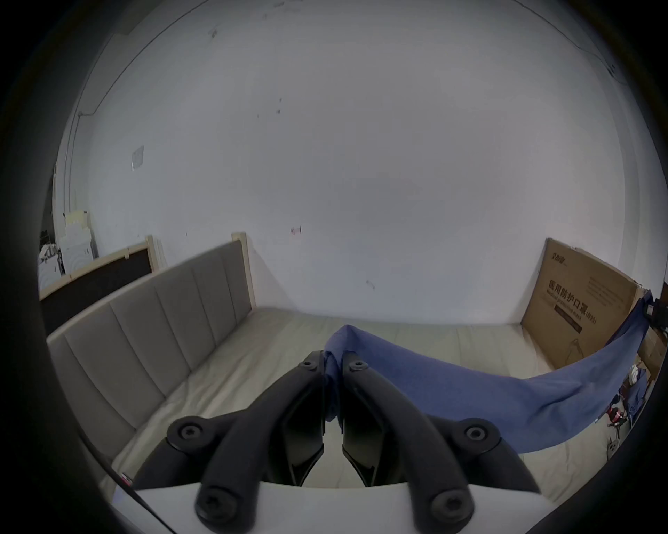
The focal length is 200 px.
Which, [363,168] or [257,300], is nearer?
[363,168]

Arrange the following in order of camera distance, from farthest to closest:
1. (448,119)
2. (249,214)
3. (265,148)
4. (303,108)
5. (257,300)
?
(257,300) → (249,214) → (265,148) → (303,108) → (448,119)

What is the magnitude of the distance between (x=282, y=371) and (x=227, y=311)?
0.365m

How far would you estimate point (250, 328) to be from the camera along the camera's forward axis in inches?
31.86

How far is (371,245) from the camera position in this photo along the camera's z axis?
2.630 feet

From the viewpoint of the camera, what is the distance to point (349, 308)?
0.921 m

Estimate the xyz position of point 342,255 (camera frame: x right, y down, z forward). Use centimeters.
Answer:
(3.3, -5.1, 84.0)

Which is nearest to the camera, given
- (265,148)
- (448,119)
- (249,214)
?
(448,119)

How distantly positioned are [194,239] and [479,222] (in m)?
1.455

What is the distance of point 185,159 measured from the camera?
801mm

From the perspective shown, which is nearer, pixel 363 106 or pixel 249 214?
pixel 363 106

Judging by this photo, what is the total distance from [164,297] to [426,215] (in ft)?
3.168

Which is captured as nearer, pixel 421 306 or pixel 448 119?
pixel 448 119

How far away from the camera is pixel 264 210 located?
0.831 meters

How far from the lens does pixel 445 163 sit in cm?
62.8

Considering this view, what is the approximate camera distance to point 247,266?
913mm

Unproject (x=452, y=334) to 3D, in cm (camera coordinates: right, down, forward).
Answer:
(52.9, 30.3, 75.4)

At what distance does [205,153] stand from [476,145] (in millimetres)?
1277

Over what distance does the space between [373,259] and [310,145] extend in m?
0.548

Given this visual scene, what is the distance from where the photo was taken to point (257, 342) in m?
0.715

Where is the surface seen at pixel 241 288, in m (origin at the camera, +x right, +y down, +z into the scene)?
(-0.437, 0.096, 0.864)

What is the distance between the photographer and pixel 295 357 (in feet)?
2.147

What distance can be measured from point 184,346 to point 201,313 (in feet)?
0.458
